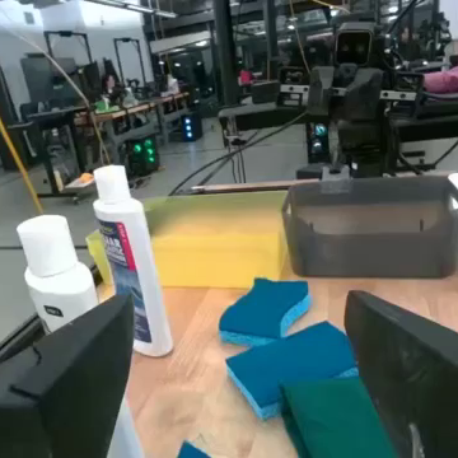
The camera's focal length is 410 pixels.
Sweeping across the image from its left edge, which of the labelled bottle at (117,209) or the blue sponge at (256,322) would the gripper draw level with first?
The labelled bottle.
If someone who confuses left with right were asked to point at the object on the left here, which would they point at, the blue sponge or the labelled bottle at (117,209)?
The blue sponge.
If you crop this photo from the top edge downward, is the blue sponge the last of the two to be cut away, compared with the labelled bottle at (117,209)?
Yes.
